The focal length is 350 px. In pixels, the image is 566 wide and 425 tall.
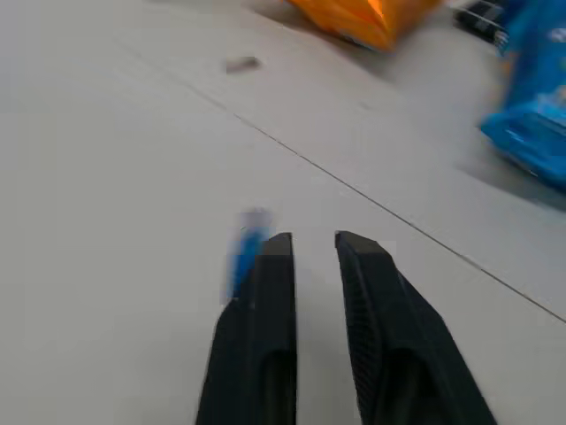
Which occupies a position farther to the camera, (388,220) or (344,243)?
(388,220)

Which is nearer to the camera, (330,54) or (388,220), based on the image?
(388,220)

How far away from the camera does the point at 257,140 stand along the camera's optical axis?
227 mm

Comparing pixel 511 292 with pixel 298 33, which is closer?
pixel 511 292

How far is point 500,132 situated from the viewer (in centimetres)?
21.3

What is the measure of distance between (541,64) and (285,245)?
24.5cm

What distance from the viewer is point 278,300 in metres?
0.066

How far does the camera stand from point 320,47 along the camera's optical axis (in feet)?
1.045

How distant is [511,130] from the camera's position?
211mm

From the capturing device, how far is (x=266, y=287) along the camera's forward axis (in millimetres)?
69

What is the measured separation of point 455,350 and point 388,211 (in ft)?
0.500

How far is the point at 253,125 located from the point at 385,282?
186mm

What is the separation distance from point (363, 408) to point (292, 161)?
16.6 cm

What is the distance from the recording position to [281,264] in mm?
76

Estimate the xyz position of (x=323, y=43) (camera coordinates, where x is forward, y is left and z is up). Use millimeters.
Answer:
(323, -40, 156)

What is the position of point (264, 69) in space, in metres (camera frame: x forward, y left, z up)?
(0.282, 0.012, 0.115)

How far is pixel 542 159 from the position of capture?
220mm
